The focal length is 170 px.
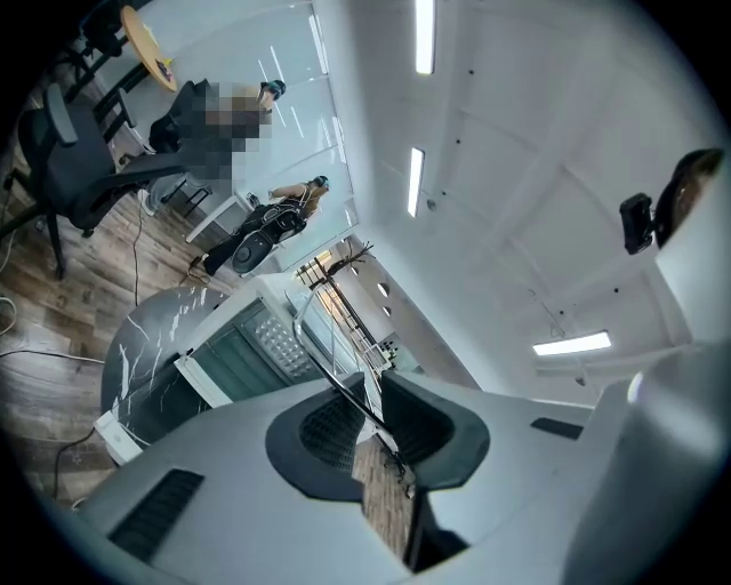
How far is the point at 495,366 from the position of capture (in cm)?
302.2

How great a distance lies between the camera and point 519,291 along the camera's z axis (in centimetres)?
257.7

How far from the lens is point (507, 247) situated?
2.431 metres

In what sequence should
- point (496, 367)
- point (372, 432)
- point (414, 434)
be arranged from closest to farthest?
point (414, 434) → point (372, 432) → point (496, 367)

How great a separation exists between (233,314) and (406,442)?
30.3 cm

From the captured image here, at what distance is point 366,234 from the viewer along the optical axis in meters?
4.180

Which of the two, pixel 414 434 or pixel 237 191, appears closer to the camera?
pixel 414 434

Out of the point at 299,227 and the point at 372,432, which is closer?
the point at 372,432

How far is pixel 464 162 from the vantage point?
7.200ft

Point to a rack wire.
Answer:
(339, 383)

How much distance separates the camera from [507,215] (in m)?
2.141

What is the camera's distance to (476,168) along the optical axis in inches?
82.46

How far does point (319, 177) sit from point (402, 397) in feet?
6.592

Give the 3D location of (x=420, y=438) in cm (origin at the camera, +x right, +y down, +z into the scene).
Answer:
(2.6, 7.5, 7.0)

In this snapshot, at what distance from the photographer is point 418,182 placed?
225.9cm

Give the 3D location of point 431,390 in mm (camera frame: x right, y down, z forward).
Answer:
(32, 51, 78)

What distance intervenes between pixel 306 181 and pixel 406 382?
3256 millimetres

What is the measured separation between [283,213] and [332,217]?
2272mm
